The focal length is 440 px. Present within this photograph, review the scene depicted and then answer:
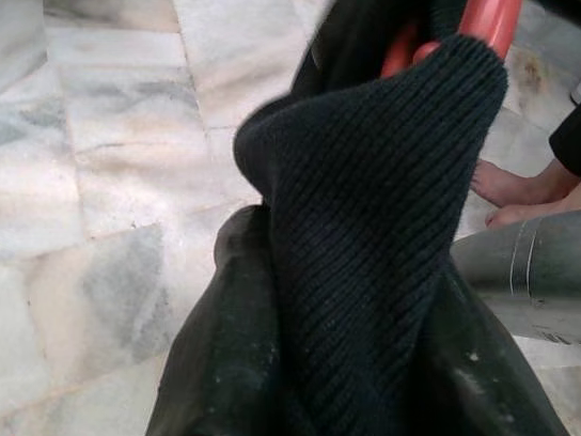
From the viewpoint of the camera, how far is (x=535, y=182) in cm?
93.6

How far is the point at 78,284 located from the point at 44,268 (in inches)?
2.71

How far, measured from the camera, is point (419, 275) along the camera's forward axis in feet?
0.186

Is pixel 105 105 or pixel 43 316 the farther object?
pixel 105 105

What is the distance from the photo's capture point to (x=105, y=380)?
2.365ft

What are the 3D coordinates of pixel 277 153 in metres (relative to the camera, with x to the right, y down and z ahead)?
(-0.002, -0.010, 0.067)

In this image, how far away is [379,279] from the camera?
2.29 inches

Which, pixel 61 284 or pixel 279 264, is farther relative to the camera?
pixel 61 284

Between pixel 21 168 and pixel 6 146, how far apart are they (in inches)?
2.41

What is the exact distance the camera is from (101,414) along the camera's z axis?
2.309ft

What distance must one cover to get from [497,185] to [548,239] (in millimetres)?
745

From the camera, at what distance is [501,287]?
32.6 cm

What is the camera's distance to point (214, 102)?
99.2cm

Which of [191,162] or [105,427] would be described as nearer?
[105,427]

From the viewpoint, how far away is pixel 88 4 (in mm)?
1045

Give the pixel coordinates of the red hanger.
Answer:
(490, 10)

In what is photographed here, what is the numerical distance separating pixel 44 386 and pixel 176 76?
68.8 centimetres

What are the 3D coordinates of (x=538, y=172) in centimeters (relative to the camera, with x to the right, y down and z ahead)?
(62.0, -11.4, 106.6)
